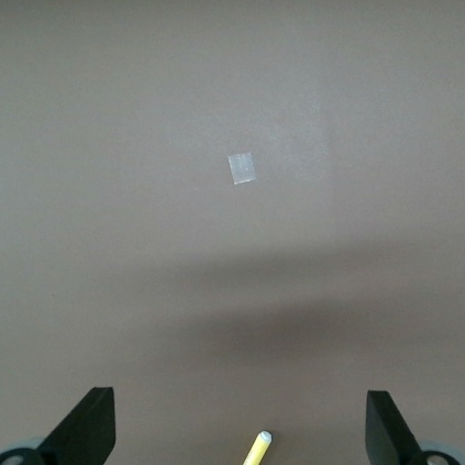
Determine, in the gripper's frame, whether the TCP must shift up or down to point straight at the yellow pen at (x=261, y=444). down
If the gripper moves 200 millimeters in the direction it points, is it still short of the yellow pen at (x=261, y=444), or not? yes
